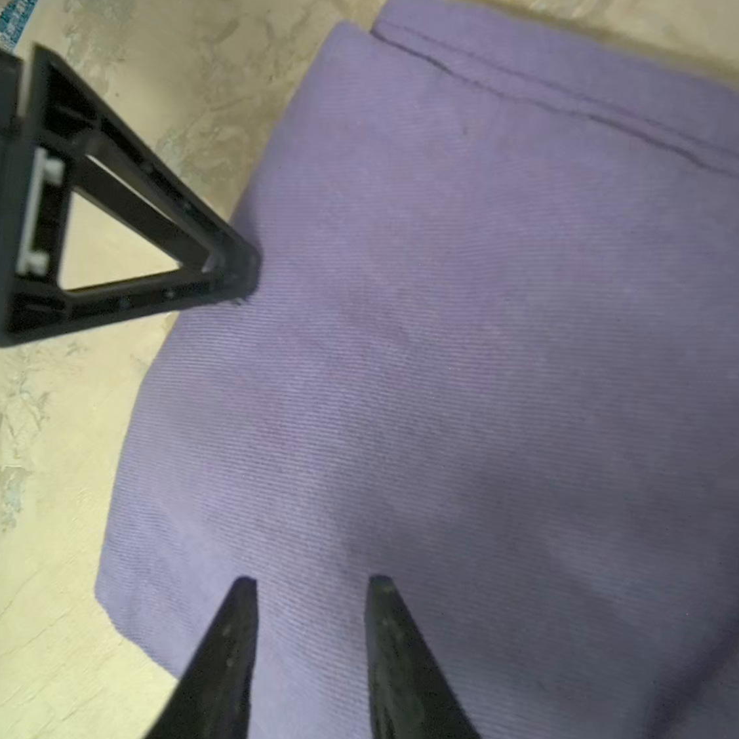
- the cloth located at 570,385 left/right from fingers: right by 70 mm
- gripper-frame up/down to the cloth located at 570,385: up by 27 mm
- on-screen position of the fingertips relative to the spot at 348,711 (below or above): above
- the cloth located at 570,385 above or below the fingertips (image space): above
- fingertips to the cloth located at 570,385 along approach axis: 43 mm
